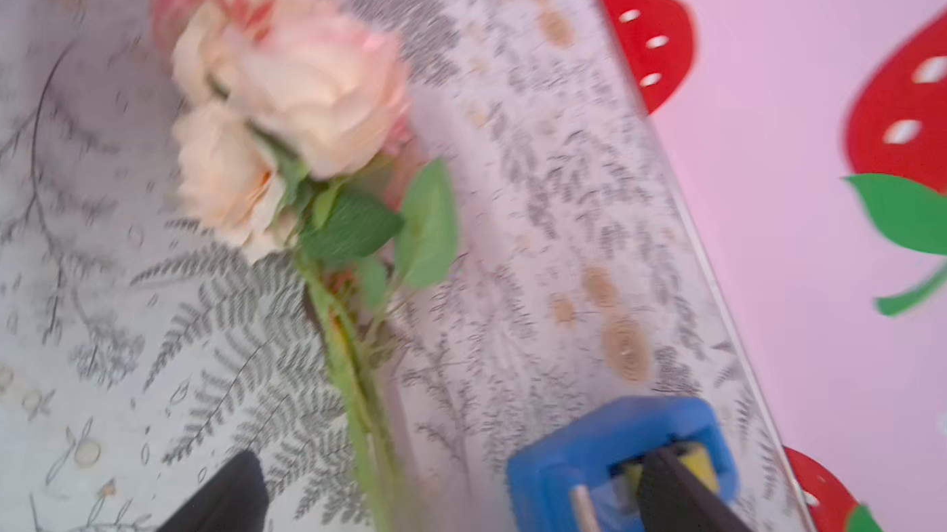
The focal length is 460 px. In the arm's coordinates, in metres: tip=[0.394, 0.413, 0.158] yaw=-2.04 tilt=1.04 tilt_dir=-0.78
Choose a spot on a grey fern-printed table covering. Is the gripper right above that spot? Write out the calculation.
Grey fern-printed table covering: pixel (55, 354)
Going straight down, the gripper lands at: (310, 485)
Error right in the image ≈ -0.107 m
Error up in the image ≈ 0.042 m
Image right, in the arm's axes = (cos(yaw), sin(yaw)) = (cos(-2.04), sin(-2.04)) = (-0.452, -0.892)
Image up, in the arm's axes = (-sin(yaw), cos(yaw)) = (0.892, -0.452)
Move = error right · image right + error up · image up = -0.107 · (-0.452, -0.892) + 0.042 · (0.892, -0.452) = (0.086, 0.076) m
Goal = tip + move = (0.394, 0.413) + (0.086, 0.076) = (0.480, 0.489) m
Length of the move = √(0.086² + 0.076²) = 0.115 m
Lined up (within 0.02 m)? 0.115 ≥ 0.02, so no
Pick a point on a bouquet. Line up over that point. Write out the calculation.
Bouquet: pixel (294, 127)
Going straight down, the gripper lands at: (310, 485)
Error right in the image ≈ -0.042 m
Error up in the image ≈ 0.104 m
Image right, in the arm's axes = (cos(yaw), sin(yaw)) = (cos(-2.04), sin(-2.04)) = (-0.452, -0.892)
Image up, in the arm's axes = (-sin(yaw), cos(yaw)) = (0.892, -0.452)
Move = error right · image right + error up · image up = -0.042 · (-0.452, -0.892) + 0.104 · (0.892, -0.452) = (0.112, -0.010) m
Goal = tip + move = (0.394, 0.413) + (0.112, -0.010) = (0.506, 0.403) m
Length of the move = √(0.112² + (-0.010)²) = 0.112 m
Already lined up (within 0.02 m)? 0.112 ≥ 0.02, so no
